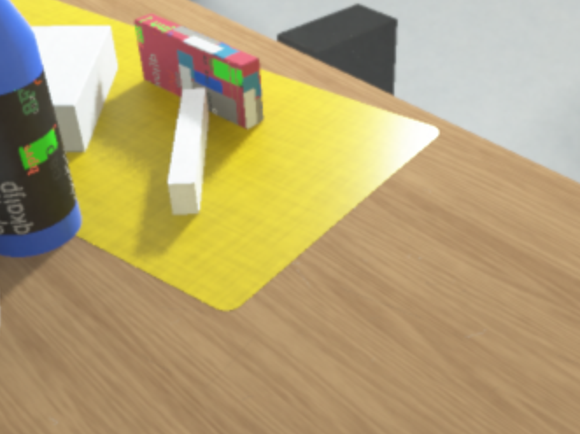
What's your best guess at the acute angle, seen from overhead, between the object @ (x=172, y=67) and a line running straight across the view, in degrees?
44 degrees.
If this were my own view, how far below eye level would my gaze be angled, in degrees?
37 degrees.
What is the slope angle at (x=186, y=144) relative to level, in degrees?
0 degrees.
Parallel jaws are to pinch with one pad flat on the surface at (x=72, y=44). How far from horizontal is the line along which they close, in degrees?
90 degrees.
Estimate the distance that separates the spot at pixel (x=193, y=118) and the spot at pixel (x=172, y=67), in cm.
7.6 cm.
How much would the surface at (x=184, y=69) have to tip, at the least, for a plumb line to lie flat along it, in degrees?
0 degrees.
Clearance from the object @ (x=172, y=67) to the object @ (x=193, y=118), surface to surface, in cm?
0.5 cm.
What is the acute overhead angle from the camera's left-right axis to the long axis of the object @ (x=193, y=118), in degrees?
88 degrees.
